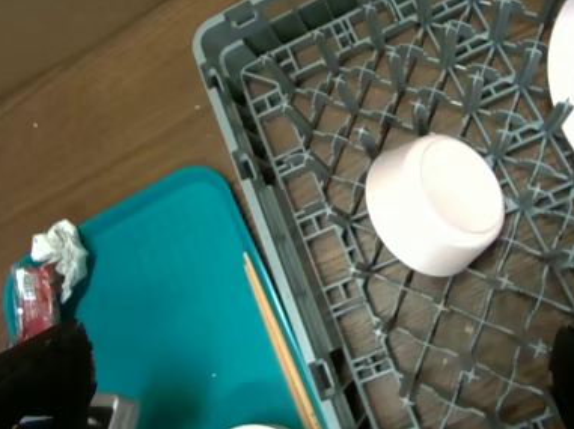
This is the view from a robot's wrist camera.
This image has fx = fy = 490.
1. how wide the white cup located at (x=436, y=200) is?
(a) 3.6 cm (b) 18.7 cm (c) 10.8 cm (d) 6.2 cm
c
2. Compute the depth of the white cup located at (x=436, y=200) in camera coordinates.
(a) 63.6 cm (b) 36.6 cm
b
